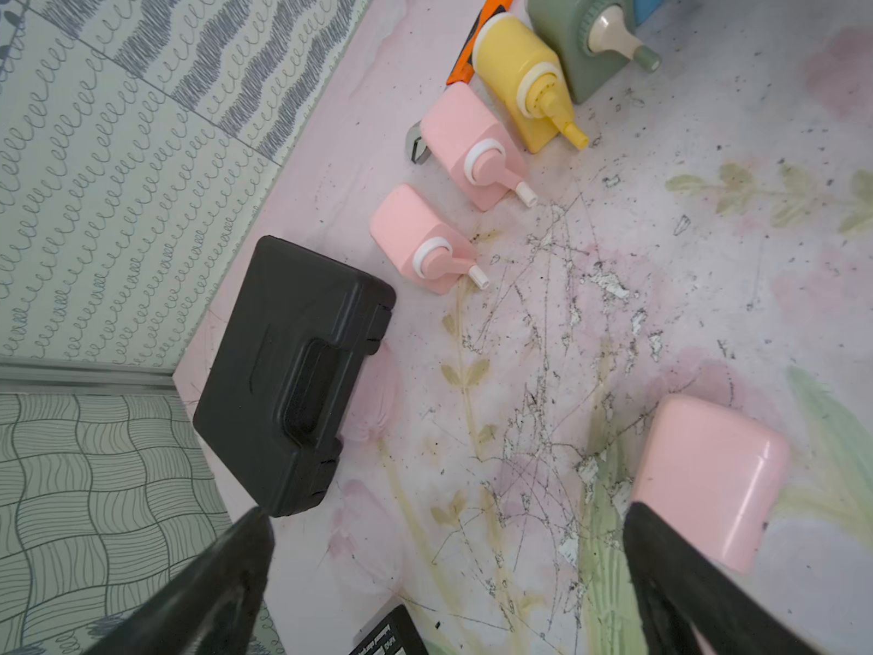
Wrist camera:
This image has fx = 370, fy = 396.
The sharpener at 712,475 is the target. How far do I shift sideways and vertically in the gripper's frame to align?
12.2 cm right / 5.0 cm down
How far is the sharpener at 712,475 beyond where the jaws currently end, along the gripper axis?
about 5.8 cm
